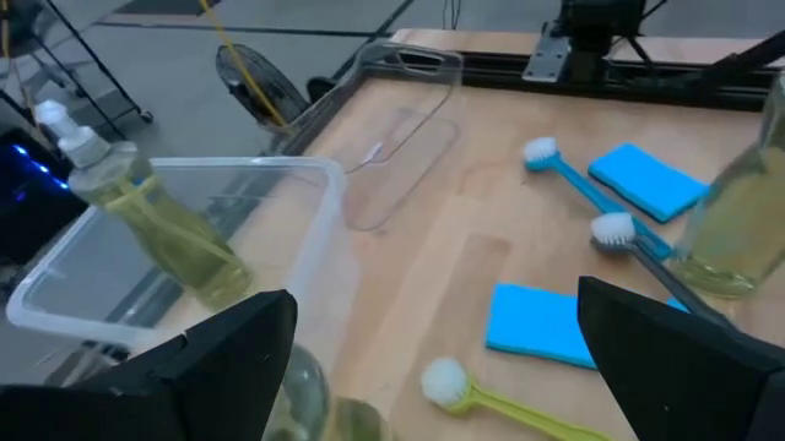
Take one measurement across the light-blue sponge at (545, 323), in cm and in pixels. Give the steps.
True size ≈ 6.1 cm
Opposite edges: (539, 357), (551, 293)
Size in the image = √((551 - 539)² + (357 - 293)²) = 65 px
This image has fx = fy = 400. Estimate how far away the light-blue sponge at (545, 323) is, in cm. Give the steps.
Depth = focal length × true size / size in the image = 400 × 6.1 / 65 = 37.5 cm
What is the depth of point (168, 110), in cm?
262.2
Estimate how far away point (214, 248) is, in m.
0.417
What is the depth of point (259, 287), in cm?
46.6
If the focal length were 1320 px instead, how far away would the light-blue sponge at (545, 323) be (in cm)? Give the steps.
Depth = focal length × true size / size in the image = 1320 × 6.1 / 65 = 123.9 cm
